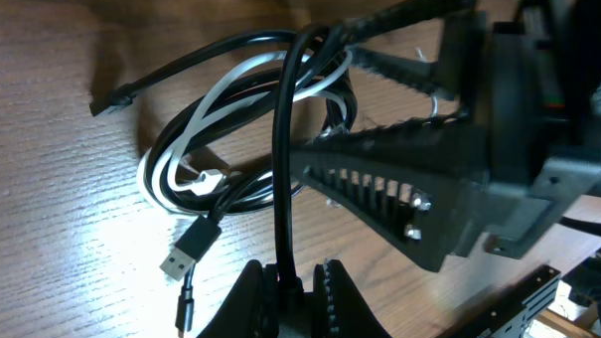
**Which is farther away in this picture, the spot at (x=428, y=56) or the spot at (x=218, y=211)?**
The spot at (x=428, y=56).

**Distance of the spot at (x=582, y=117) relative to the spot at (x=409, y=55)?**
~160 mm.

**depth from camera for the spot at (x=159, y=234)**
~188 mm.

